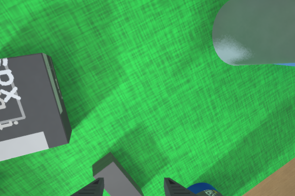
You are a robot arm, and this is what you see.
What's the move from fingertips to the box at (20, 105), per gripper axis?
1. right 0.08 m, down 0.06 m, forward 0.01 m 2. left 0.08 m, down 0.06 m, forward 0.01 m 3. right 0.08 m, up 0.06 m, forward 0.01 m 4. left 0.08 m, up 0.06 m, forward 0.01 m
4.
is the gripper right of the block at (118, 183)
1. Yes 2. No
1.
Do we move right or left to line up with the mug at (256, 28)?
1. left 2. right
2.
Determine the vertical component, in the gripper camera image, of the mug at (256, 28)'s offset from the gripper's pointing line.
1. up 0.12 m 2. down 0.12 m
1.
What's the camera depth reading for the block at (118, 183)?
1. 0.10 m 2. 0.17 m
2.
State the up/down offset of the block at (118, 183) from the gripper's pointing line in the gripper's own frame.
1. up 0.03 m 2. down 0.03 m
2.
